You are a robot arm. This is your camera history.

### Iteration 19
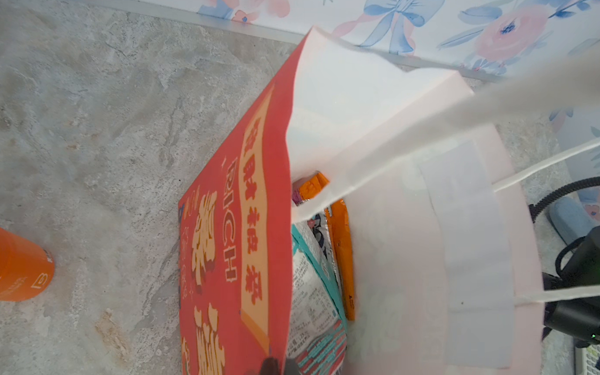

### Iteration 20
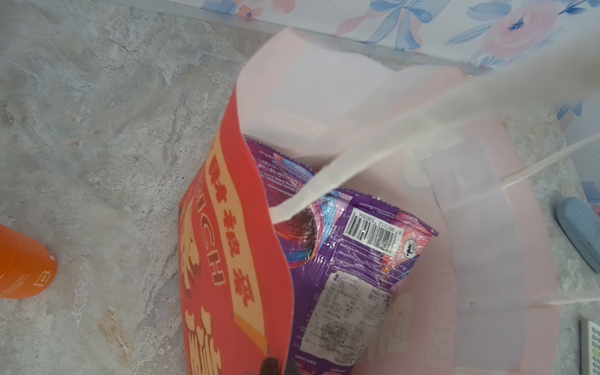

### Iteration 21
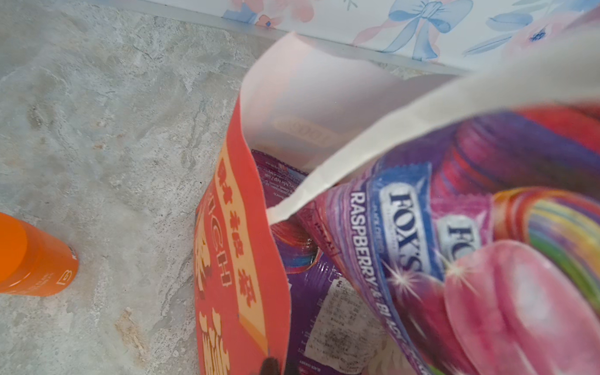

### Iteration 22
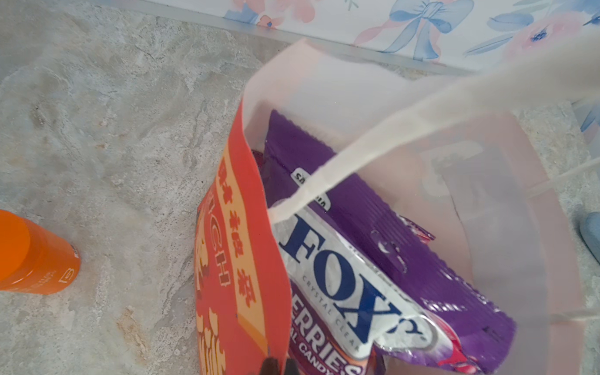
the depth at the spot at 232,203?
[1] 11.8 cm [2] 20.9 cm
[1]
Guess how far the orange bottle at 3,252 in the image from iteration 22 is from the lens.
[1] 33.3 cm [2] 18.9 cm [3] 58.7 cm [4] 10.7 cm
[2]
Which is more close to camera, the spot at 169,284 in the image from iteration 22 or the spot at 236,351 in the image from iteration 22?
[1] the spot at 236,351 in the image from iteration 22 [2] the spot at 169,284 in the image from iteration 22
[1]
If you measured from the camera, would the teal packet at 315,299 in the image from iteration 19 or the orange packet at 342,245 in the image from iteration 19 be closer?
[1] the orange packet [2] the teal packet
[2]
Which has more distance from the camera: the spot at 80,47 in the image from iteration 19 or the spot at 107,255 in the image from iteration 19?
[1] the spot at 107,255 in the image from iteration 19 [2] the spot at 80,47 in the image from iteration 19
[2]
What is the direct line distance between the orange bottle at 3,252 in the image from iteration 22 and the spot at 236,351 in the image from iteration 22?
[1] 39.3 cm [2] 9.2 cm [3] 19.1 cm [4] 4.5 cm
[3]
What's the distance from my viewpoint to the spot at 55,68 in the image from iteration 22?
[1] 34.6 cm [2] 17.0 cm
[1]
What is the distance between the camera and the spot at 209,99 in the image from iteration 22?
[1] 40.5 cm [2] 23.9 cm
[1]
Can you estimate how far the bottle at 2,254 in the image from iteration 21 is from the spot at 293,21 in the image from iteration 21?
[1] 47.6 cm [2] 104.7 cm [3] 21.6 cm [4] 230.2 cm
[1]
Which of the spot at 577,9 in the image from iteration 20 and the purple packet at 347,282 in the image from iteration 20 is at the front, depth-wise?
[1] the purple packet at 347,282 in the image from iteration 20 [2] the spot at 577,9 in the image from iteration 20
[1]
